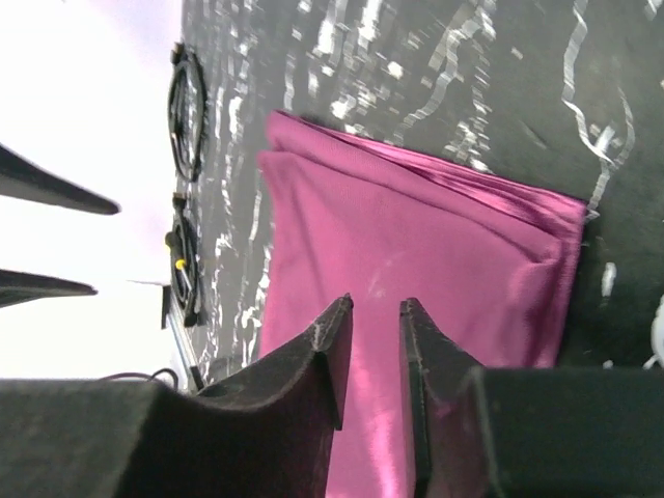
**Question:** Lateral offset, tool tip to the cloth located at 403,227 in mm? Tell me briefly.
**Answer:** Best guess: 12 mm to the right.

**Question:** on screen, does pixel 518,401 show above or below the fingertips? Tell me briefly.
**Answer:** Pixel 518,401 appears below the fingertips in the shot.

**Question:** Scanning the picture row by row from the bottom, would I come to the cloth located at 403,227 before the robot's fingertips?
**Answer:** No.

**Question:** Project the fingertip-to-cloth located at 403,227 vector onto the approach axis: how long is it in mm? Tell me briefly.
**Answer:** Looks like 65 mm.

